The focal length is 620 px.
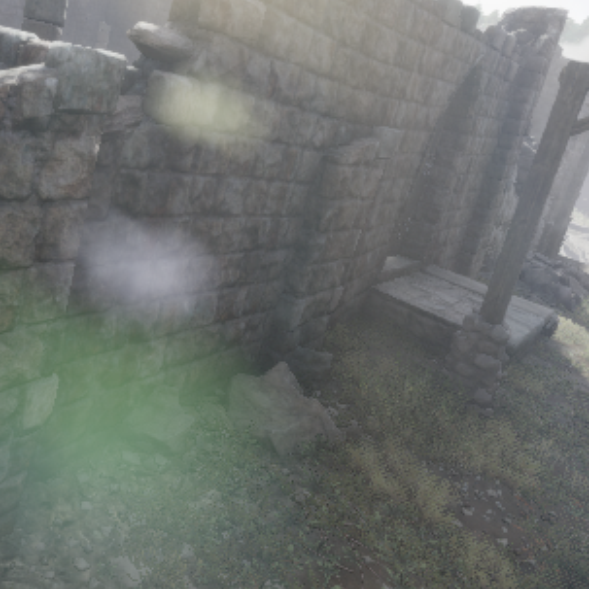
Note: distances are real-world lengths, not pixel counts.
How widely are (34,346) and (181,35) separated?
2829 mm

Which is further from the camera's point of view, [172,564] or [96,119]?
[172,564]

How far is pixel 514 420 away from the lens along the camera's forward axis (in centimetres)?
913

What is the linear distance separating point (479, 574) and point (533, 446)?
344 cm

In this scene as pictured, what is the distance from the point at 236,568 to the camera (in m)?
5.26

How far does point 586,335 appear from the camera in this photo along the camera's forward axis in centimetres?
1556

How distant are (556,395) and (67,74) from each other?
32.8ft

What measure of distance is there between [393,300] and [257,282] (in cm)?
456

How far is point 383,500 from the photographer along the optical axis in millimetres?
6657

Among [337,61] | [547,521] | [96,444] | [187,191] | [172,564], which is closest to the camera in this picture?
[172,564]

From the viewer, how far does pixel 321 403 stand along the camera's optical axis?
826 centimetres

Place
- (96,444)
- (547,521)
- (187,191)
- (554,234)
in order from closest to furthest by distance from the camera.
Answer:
(187,191) → (96,444) → (547,521) → (554,234)

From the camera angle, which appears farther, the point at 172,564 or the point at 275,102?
the point at 275,102

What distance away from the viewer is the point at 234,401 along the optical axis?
7412mm

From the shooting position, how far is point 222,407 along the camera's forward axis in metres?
7.35

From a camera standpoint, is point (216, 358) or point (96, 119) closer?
point (96, 119)

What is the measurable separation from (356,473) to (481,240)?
987 centimetres

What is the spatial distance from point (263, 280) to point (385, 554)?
2981 millimetres

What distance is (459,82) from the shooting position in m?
10.9

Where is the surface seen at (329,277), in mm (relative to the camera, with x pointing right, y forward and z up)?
(420, 8680, 294)

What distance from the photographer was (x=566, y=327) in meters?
15.8

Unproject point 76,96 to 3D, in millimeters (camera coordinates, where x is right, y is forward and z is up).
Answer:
(-1323, 3501, 1206)

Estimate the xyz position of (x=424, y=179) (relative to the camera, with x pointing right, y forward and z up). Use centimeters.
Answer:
(249, 1267, 234)
